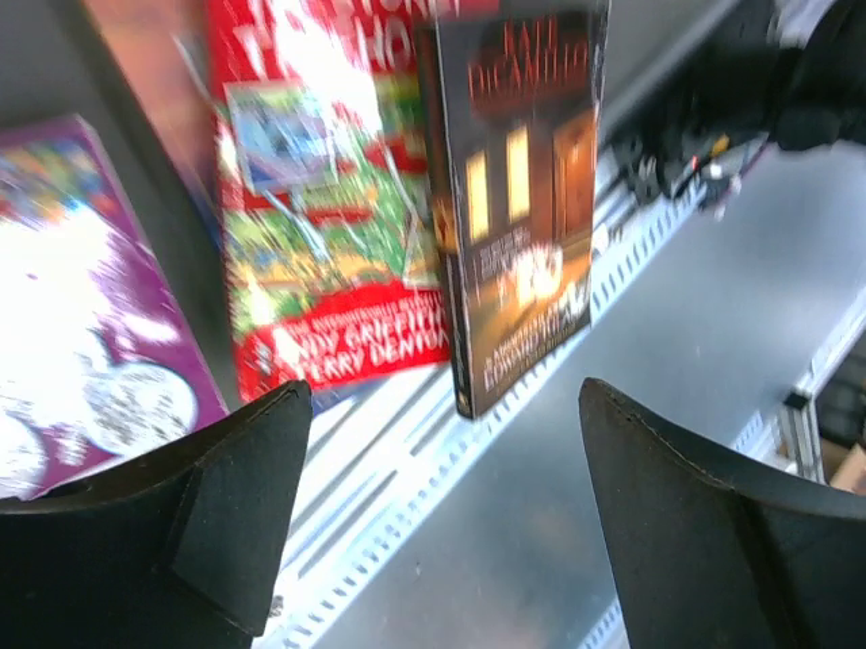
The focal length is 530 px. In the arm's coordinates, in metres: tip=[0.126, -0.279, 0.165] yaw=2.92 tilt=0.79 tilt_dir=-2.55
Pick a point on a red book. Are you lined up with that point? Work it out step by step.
Red book: pixel (325, 230)
Going straight down, the gripper lands at: (304, 301)
Error right in the image ≈ 0.011 m
Error up in the image ≈ 0.031 m
Image right, in the arm's axes = (cos(yaw), sin(yaw)) = (cos(2.92), sin(2.92)) = (-0.976, 0.220)
Image up, in the arm's axes = (-sin(yaw), cos(yaw)) = (-0.220, -0.976)
Move = error right × image right + error up × image up = 0.011 × (-0.976, 0.220) + 0.031 × (-0.220, -0.976) = (-0.018, -0.028) m
Goal = tip + move = (0.126, -0.279) + (-0.018, -0.028) = (0.108, -0.307) m
Length of the move = √((-0.018)² + (-0.028)²) = 0.033 m
Lined up (within 0.02 m)? 0.033 ≥ 0.02, so no
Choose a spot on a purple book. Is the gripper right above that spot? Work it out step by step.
Purple book: pixel (81, 311)
Going straight down, the gripper lands at: (304, 301)
Error right in the image ≈ -0.085 m
Error up in the image ≈ 0.008 m
Image right, in the arm's axes = (cos(yaw), sin(yaw)) = (cos(2.92), sin(2.92)) = (-0.976, 0.220)
Image up, in the arm's axes = (-sin(yaw), cos(yaw)) = (-0.220, -0.976)
Move = error right × image right + error up × image up = -0.085 × (-0.976, 0.220) + 0.008 × (-0.220, -0.976) = (0.081, -0.027) m
Goal = tip + move = (0.126, -0.279) + (0.081, -0.027) = (0.207, -0.306) m
Length of the move = √(0.081² + (-0.027)²) = 0.085 m
Lined up (within 0.02 m)? 0.085 ≥ 0.02, so no
